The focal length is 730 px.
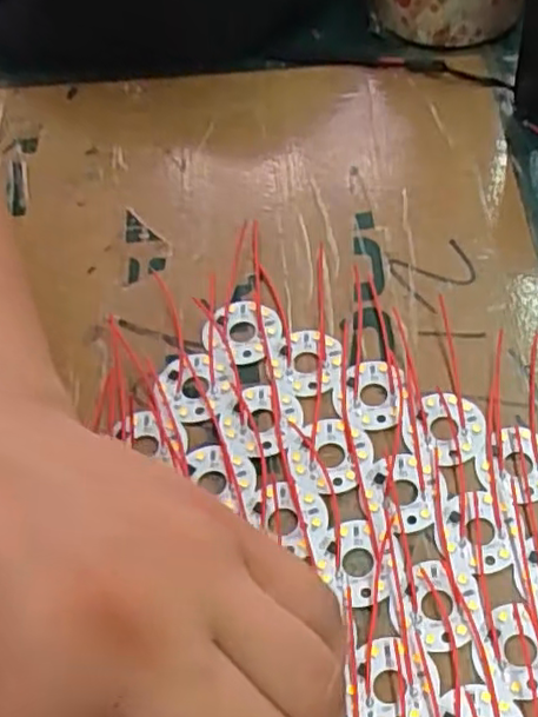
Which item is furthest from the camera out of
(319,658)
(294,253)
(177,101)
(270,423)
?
(177,101)

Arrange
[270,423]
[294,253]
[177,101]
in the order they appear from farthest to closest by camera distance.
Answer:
[177,101], [294,253], [270,423]

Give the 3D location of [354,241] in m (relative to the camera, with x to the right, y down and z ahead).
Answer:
(0.041, -0.047, 0.328)

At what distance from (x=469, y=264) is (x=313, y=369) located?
0.084 m

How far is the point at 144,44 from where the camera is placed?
408 mm

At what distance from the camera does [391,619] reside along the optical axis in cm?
22.4

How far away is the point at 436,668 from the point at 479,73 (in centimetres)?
29.9

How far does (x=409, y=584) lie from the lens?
0.229 meters

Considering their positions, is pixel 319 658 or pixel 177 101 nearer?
pixel 319 658

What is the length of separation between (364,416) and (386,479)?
0.029 metres

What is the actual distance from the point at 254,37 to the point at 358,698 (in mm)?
333

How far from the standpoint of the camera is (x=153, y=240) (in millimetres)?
346

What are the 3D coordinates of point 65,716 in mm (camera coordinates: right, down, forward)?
(-36, 65, 131)

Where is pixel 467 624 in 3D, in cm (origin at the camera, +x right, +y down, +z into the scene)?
(6.4, 8.6, 21.7)

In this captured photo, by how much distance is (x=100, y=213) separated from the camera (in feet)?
1.189

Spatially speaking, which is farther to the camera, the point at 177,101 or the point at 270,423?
the point at 177,101

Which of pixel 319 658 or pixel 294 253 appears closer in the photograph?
pixel 319 658

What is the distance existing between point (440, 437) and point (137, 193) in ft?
0.613

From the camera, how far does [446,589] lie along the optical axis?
0.743ft

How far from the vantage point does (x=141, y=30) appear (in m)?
0.404

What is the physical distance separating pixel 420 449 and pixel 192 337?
0.105 m

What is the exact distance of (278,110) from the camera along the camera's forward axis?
15.21 inches

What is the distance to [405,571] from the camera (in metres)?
0.232
